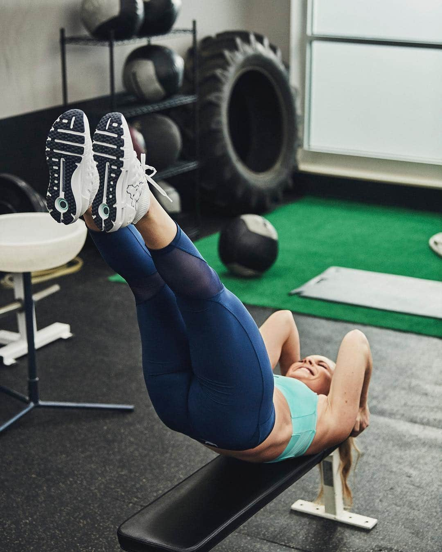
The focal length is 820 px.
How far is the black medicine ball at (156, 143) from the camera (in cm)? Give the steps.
Endpoints: (150, 114), (170, 167)
Real size ≈ 33.1 cm
Size in the image = sqrt((170 - 150)^2 + (167 - 114)^2) = 57 px
Distance = focal length * real size / size in the image = 820 * 33.1 / 57 = 476.2 cm
